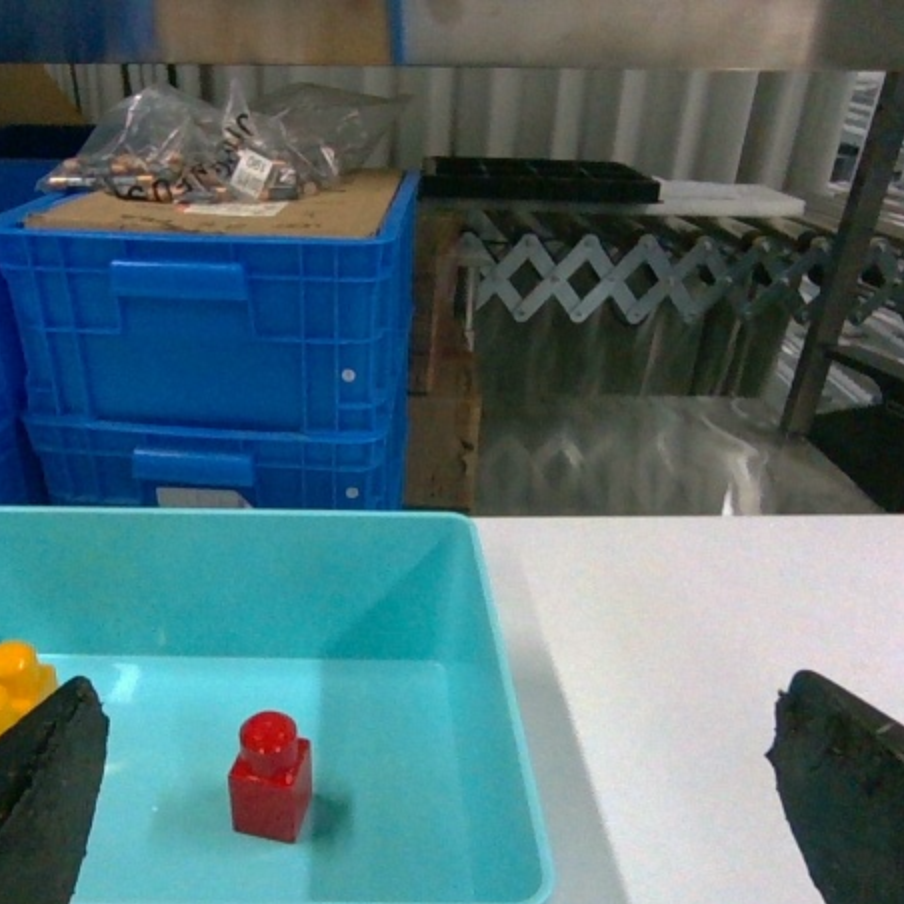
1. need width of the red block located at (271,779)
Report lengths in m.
0.037 metres
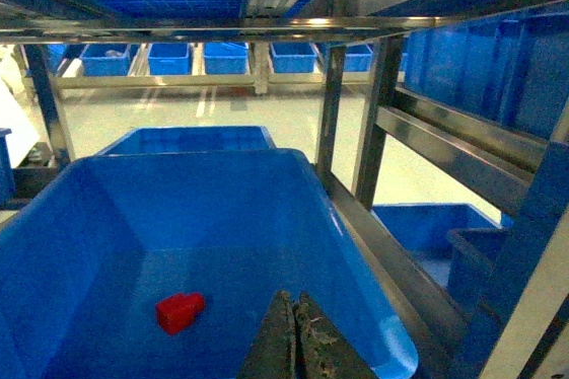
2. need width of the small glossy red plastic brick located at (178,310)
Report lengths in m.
0.043 metres
